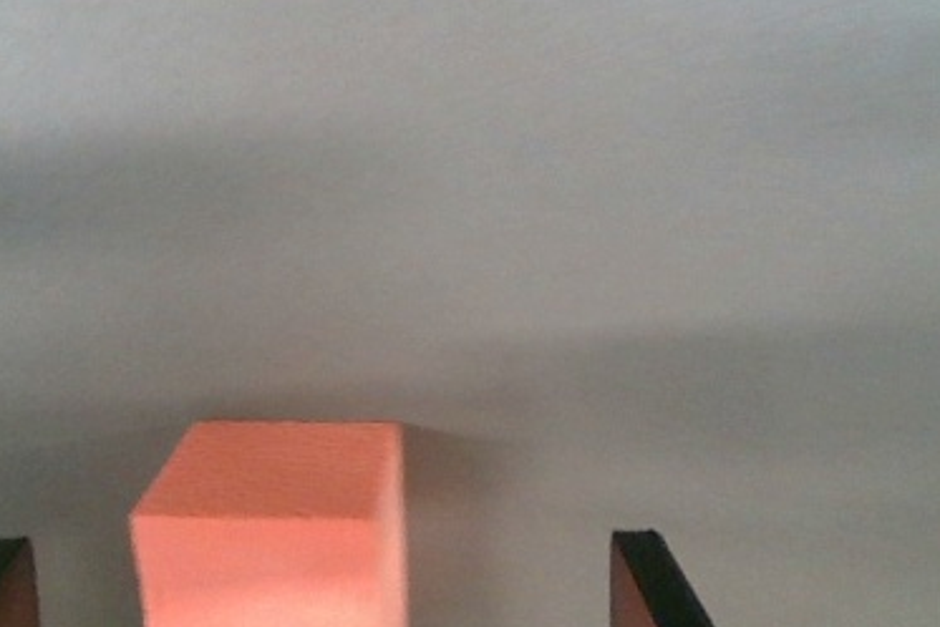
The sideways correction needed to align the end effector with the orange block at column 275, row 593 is 1.5 cm to the left.
